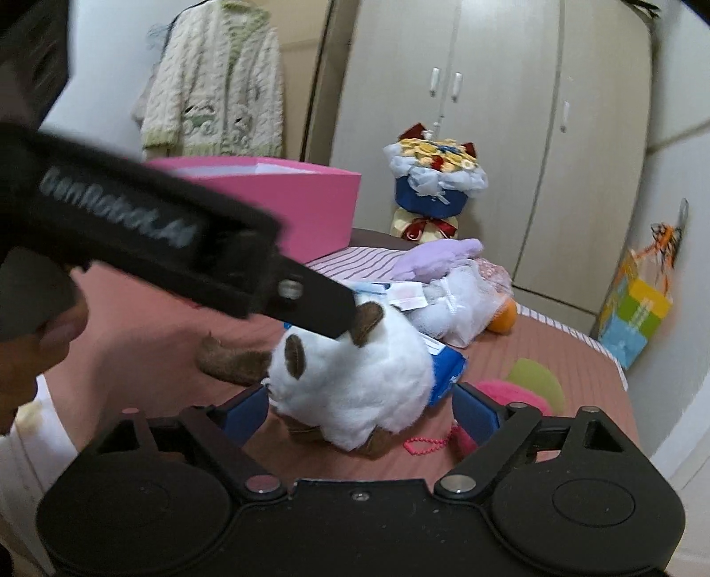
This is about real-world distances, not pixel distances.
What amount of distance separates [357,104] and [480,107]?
40.9 centimetres

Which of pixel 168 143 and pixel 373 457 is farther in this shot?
pixel 168 143

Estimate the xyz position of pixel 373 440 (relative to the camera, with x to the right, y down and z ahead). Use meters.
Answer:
(0.008, 0.063, 0.156)

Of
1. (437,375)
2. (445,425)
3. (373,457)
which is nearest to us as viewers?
(373,457)

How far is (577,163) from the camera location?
78.4 cm

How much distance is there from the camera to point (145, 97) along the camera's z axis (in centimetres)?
105.2

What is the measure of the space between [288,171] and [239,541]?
0.525 metres

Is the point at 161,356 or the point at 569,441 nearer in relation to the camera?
the point at 569,441

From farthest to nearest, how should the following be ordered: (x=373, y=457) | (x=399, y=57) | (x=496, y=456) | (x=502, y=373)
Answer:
(x=399, y=57)
(x=502, y=373)
(x=373, y=457)
(x=496, y=456)

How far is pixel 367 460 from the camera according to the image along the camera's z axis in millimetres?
163

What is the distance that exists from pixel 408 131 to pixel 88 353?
908mm

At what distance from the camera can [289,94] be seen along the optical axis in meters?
1.120

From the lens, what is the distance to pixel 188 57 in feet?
2.351

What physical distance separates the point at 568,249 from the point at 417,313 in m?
0.908

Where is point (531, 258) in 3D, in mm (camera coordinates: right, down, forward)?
(560, -178, 960)

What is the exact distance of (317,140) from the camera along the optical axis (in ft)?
3.998

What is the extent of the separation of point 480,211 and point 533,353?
785mm

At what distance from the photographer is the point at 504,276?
0.322 m

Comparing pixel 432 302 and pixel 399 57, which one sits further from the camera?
pixel 399 57

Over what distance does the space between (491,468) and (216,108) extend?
1208mm

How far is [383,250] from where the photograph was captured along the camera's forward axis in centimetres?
48.5

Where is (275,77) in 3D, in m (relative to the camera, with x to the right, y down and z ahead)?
(-0.317, -0.898, 0.997)

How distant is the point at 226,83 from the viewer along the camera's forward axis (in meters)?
0.892
